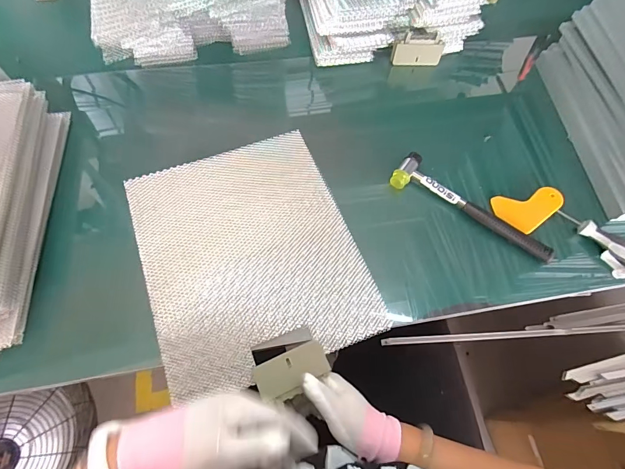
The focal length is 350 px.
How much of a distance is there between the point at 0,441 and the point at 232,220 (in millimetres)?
772

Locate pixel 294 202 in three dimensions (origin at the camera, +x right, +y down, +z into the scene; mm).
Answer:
(-26, -47, 510)

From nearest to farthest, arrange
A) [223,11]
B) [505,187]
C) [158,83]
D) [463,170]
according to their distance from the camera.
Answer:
[223,11] → [158,83] → [505,187] → [463,170]

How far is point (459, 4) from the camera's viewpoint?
58.8 centimetres

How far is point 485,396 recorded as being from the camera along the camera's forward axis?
3.523 ft

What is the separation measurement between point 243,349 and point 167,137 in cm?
48.6

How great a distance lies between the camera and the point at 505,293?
742mm

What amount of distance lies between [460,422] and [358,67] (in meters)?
0.652

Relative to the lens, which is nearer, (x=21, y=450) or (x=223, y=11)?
(x=223, y=11)

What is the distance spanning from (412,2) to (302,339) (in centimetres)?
59.3

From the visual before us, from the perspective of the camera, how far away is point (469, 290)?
0.874 metres

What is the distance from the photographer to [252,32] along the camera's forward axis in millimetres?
614

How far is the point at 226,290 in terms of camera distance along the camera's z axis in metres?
0.458

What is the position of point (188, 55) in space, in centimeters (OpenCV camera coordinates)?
(-22.4, -32.4, 63.1)

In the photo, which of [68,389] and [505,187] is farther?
[68,389]

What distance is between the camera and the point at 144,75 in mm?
637

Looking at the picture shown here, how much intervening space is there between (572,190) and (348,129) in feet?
2.438

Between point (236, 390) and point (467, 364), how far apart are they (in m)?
0.980

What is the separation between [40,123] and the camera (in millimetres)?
497

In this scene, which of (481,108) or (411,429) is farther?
(481,108)

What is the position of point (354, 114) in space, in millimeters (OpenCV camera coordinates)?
(141, -398, 1161)

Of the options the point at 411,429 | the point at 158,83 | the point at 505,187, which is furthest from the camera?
the point at 505,187

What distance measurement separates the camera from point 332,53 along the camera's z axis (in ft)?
2.014
